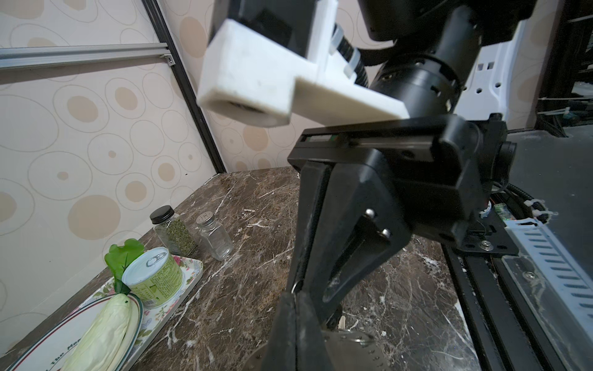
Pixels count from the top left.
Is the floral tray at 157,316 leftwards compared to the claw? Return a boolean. true
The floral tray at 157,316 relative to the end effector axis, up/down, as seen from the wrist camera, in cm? down by 24.5 centimetres
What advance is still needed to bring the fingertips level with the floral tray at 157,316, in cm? about 15.6 centimetres
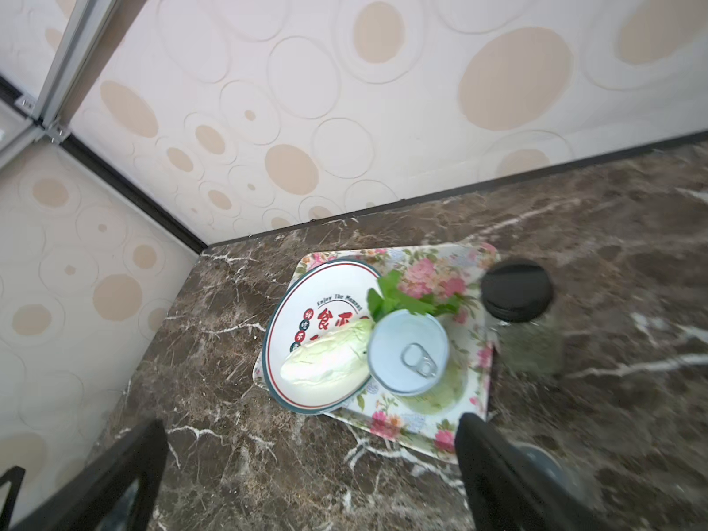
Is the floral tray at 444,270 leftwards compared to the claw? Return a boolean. false
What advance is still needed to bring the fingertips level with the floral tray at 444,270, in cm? about 24.7 centimetres
